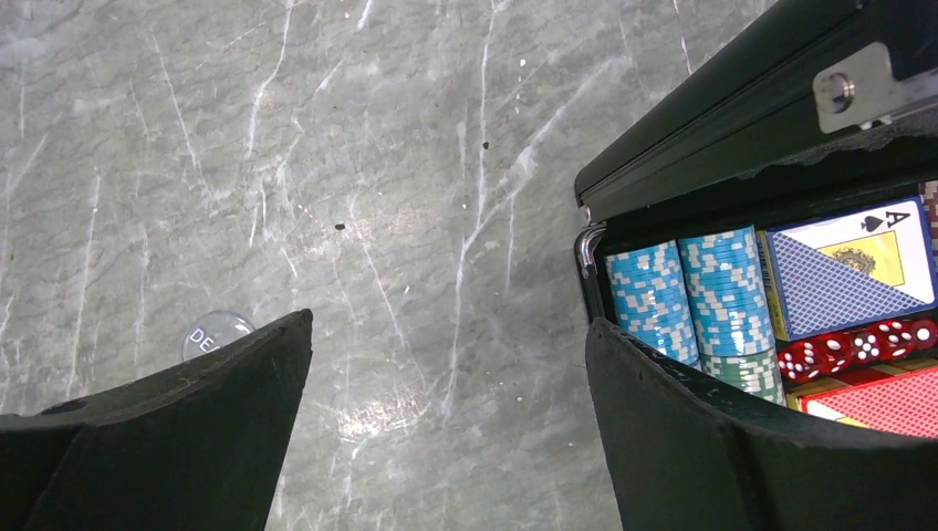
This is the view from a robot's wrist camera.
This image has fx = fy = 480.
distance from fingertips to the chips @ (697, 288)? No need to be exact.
18 centimeters.
